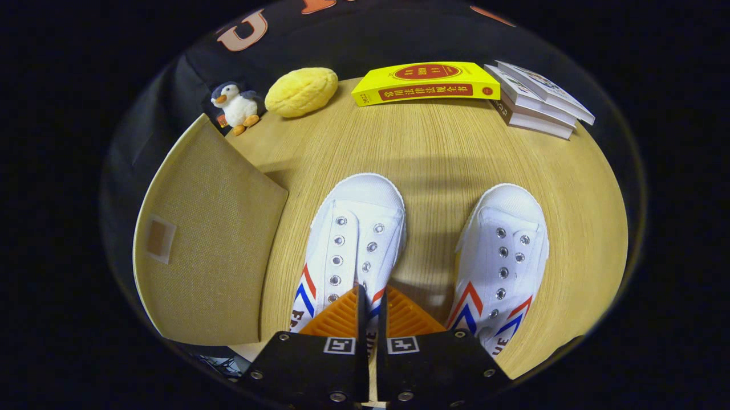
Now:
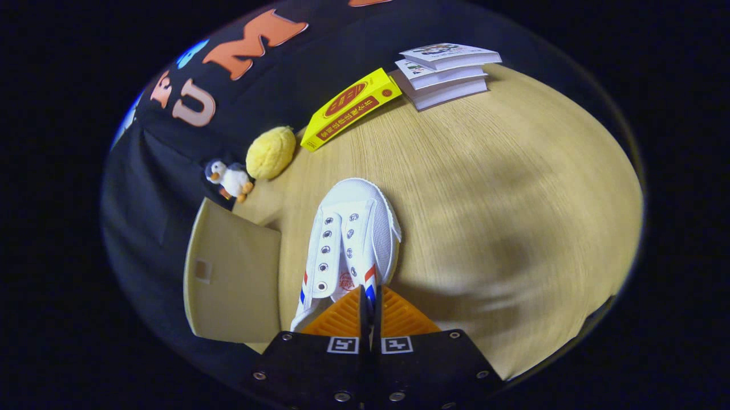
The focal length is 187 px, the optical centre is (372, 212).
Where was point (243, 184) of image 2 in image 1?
[248, 115]
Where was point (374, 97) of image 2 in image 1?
[472, 87]
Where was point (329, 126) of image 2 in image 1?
[401, 88]
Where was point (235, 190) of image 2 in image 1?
[235, 119]
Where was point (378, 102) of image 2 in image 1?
[472, 94]
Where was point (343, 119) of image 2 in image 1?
[423, 89]
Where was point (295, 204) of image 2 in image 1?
[321, 161]
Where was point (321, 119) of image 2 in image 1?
[389, 78]
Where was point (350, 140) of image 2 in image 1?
[420, 114]
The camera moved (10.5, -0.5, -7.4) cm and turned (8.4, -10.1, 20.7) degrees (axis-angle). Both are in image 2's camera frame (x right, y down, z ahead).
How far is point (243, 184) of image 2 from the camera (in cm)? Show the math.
Match in image 1: (248, 115)
Lens distortion: too large to triangulate
Estimated depth ≈ 56.5 cm
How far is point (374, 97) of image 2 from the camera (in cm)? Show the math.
Match in image 1: (472, 87)
Lens distortion: too large to triangulate
Estimated depth ≈ 28.8 cm
